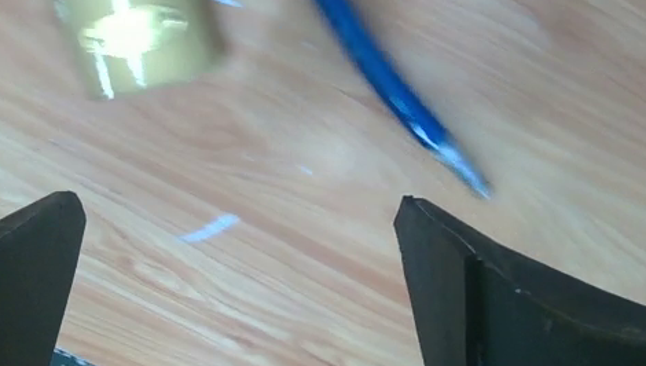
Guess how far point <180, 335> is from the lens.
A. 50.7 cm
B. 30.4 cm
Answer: B.
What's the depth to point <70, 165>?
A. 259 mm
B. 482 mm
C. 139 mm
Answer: A.
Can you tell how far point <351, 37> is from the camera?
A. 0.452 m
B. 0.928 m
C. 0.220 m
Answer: C.
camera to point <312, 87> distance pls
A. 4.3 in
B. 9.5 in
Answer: B.
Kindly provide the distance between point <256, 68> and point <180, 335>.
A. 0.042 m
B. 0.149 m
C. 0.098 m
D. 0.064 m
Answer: B.
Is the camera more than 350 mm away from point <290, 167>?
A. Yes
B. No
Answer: B.
